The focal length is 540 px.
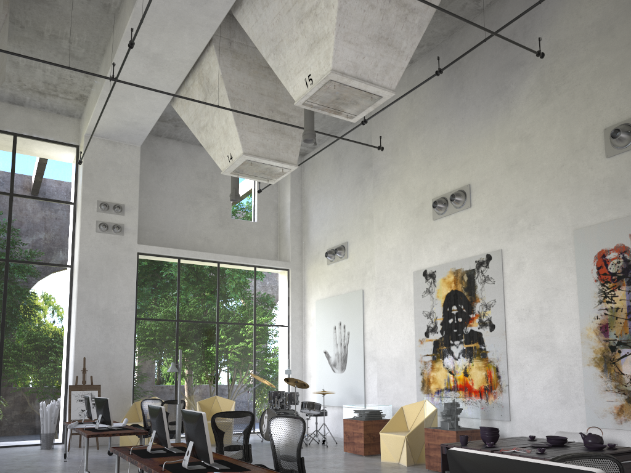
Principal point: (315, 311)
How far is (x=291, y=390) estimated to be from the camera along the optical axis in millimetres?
16095

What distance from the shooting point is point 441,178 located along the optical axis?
11.1 metres

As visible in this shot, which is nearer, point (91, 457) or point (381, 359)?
point (91, 457)

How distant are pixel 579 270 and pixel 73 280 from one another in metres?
12.3

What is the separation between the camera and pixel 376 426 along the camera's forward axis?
1113 cm

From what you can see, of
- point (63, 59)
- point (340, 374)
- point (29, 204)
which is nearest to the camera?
point (63, 59)

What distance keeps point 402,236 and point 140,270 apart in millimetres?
24702

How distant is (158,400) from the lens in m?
11.5

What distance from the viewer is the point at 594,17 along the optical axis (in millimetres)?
8382

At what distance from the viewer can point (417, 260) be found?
1158 cm

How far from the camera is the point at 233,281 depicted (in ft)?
117

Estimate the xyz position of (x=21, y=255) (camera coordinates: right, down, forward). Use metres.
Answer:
(-15.97, -3.07, 29.43)

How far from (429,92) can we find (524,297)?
5152 mm

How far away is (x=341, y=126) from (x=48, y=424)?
10.7 m

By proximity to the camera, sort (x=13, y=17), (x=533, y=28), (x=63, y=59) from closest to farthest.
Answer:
1. (x=533, y=28)
2. (x=13, y=17)
3. (x=63, y=59)

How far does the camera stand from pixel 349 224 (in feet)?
48.2

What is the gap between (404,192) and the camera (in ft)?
39.6

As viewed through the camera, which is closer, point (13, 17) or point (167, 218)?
point (13, 17)

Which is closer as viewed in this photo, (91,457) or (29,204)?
(91,457)

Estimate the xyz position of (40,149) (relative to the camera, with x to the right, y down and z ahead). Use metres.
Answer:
(-13.99, -8.26, 27.52)

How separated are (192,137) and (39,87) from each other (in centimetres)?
409

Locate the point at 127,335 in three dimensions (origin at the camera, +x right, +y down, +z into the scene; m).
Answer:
(-4.81, 0.62, 13.82)

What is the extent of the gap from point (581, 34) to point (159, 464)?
884cm
